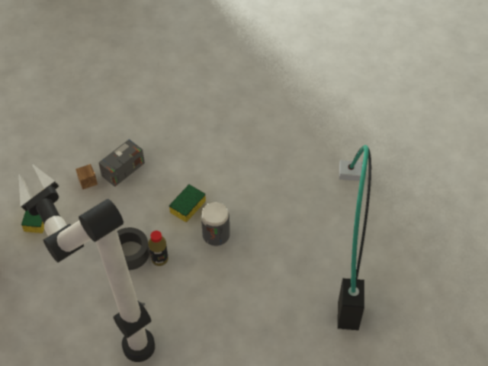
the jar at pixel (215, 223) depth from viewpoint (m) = 2.2
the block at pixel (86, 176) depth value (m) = 2.3
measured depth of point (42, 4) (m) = 2.9
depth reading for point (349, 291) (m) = 2.0
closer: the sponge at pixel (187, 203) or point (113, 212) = point (113, 212)
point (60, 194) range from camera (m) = 2.4
